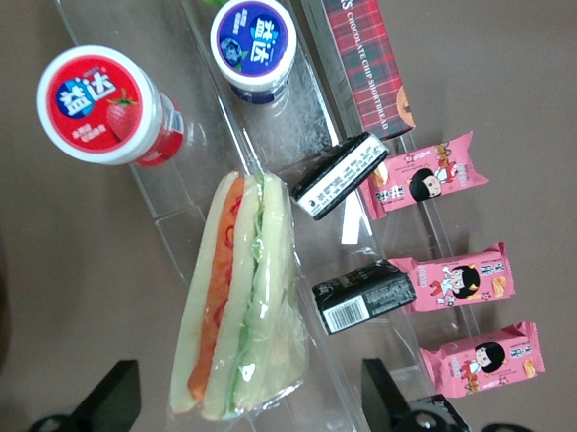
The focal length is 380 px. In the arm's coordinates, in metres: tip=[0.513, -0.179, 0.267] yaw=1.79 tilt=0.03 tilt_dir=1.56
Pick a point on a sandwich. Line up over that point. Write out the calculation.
Sandwich: at (244, 300)
Spot straight below the gripper: (257, 327)
Offset right in the picture ~ -0.007 m
Offset up in the picture ~ 0.012 m
Picture right, in the arm's axes = (cos(yaw), sin(yaw)) = (cos(1.79), sin(1.79)) = (-0.217, 0.976)
Picture up, in the arm's axes = (-sin(yaw), cos(yaw)) = (-0.976, -0.217)
Move = offset right * picture right + offset up * picture up = -0.007 * (-0.217, 0.976) + 0.012 * (-0.976, -0.217) = (-0.010, -0.009) m
New position = tip + move = (0.513, -0.179) + (-0.010, -0.009) = (0.503, -0.188) m
Length of the move = sqrt((-0.010)**2 + (-0.009)**2) = 0.013 m
Lined up before moving (within 0.02 m)? 0.013 < 0.02, so yes
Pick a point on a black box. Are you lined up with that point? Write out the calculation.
Black box: at (363, 299)
Spot straight below the gripper: (257, 327)
Offset right in the picture ~ 0.077 m
Offset up in the picture ~ -0.017 m, ignoring height (the point only appears above the landing spot because of the viewpoint)
Picture right, in the arm's axes = (cos(yaw), sin(yaw)) = (cos(1.79), sin(1.79)) = (-0.217, 0.976)
Picture up, in the arm's axes = (-sin(yaw), cos(yaw)) = (-0.976, -0.217)
Move = offset right * picture right + offset up * picture up = 0.077 * (-0.217, 0.976) + (-0.017) * (-0.976, -0.217) = (0.000, 0.079) m
New position = tip + move = (0.513, -0.179) + (0.000, 0.079) = (0.513, -0.100) m
Length of the move = sqrt(0.000**2 + 0.079**2) = 0.079 m
Lined up (within 0.02 m)? 0.079 >= 0.02, so no
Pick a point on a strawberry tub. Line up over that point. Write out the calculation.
Strawberry tub: at (106, 109)
Spot straight below the gripper: (257, 327)
Offset right in the picture ~ -0.068 m
Offset up in the picture ~ 0.109 m
Picture right, in the arm's axes = (cos(yaw), sin(yaw)) = (cos(1.79), sin(1.79)) = (-0.217, 0.976)
Picture up, in the arm's axes = (-sin(yaw), cos(yaw)) = (-0.976, -0.217)
Move = offset right * picture right + offset up * picture up = -0.068 * (-0.217, 0.976) + 0.109 * (-0.976, -0.217) = (-0.092, -0.090) m
New position = tip + move = (0.513, -0.179) + (-0.092, -0.090) = (0.421, -0.269) m
Length of the move = sqrt((-0.092)**2 + (-0.090)**2) = 0.129 m
Lined up before moving (within 0.02 m)? 0.129 >= 0.02, so no
